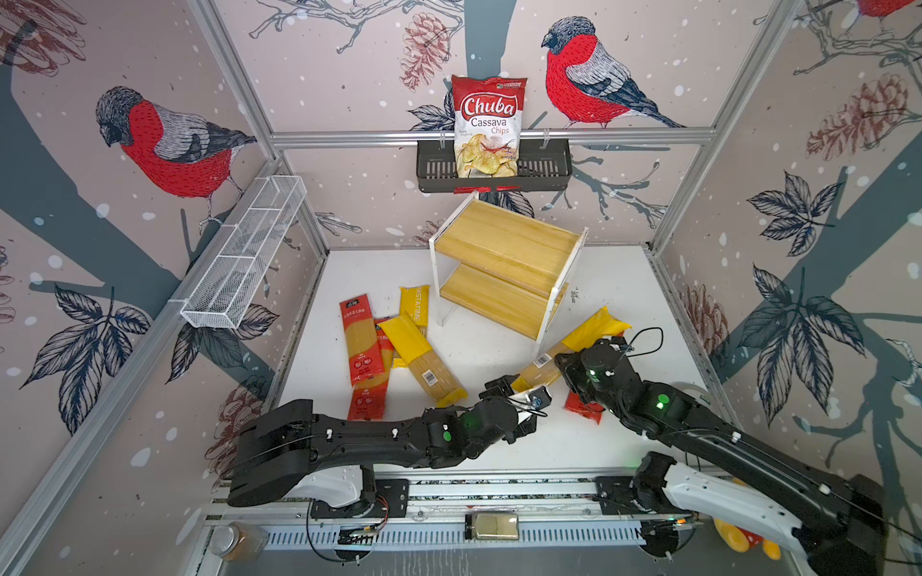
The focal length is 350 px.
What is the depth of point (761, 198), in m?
0.805
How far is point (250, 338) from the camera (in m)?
0.894
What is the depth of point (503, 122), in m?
0.860
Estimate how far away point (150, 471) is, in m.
0.616
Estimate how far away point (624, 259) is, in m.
1.215
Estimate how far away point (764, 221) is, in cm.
79.8
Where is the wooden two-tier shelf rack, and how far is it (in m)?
(508, 268), 0.737 m
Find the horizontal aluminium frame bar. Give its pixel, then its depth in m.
(626, 132), 0.942 m
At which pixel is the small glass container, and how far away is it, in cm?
(479, 527), 67.9 cm
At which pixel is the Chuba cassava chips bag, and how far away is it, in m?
(489, 113), 0.851 m
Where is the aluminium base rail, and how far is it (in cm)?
(554, 513), 73.2 cm
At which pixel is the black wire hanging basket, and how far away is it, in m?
(540, 163), 0.966 m
